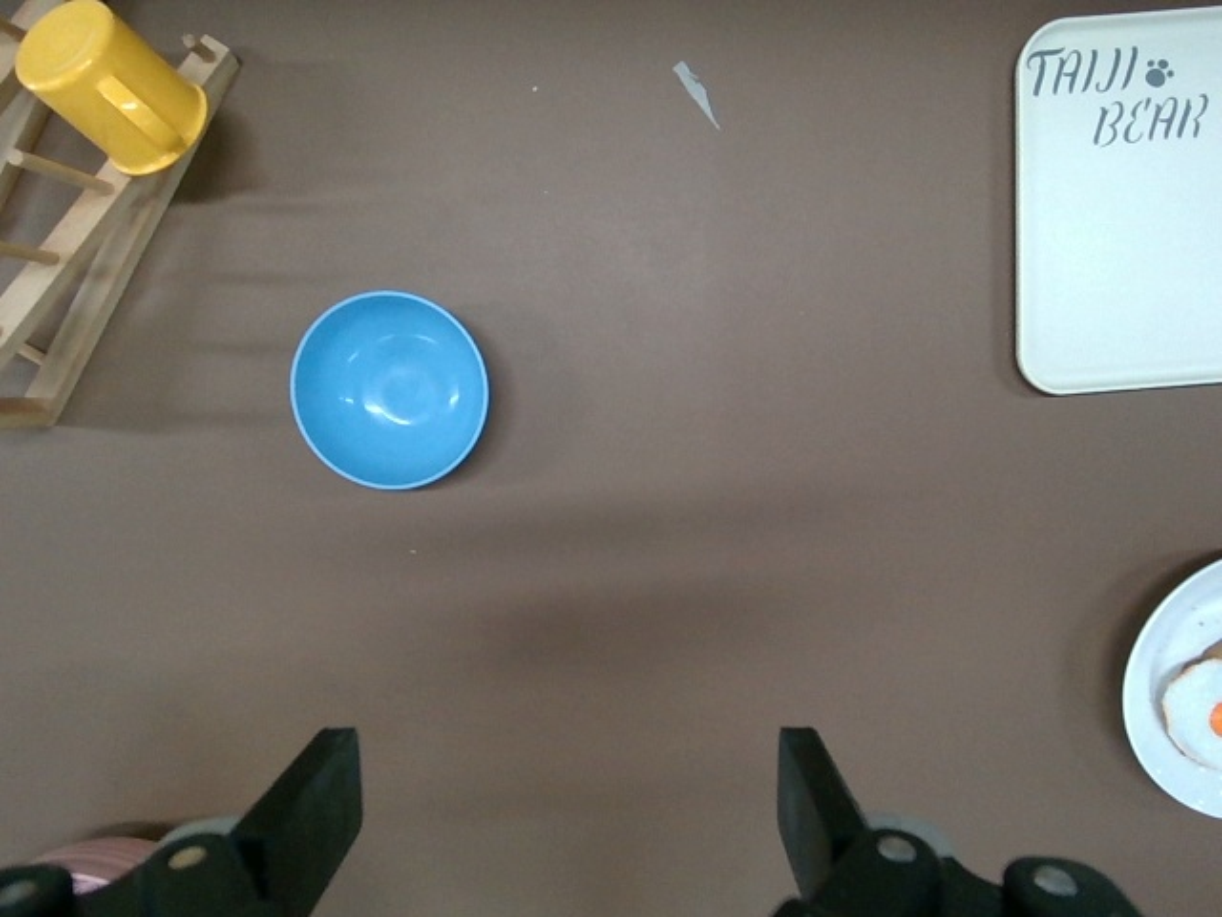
<question>To group a napkin with the plate at (1180, 629), which side of the photo, left or right, should it be placed on?
A. right
B. left</question>
<answer>A.</answer>
<question>Does dragging the blue bowl at (388, 386) rightward take it away from the middle of the image?
A. yes
B. no</question>
<answer>B.</answer>
